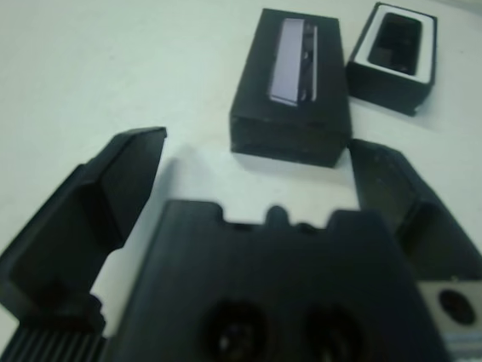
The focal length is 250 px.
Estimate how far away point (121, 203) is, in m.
0.080
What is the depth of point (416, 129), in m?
0.150
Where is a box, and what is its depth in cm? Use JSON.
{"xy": [289, 112], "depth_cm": 11.7}
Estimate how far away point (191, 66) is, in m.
0.172
